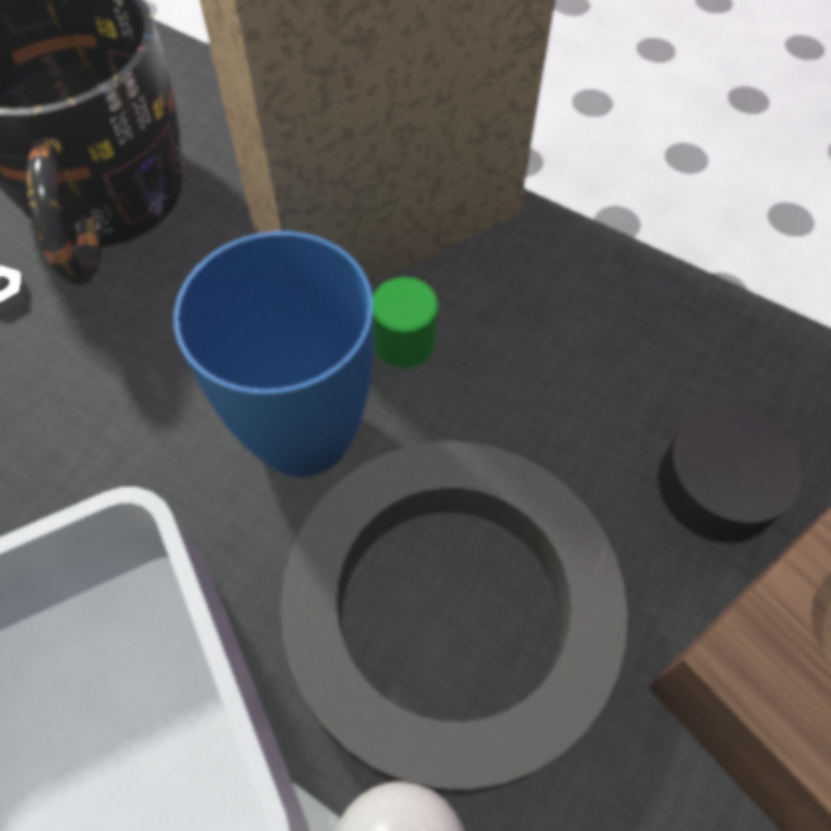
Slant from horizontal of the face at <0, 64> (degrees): 88
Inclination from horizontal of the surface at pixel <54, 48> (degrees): 87
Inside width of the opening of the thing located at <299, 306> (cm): 5.8
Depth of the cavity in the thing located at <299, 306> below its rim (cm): 8.0
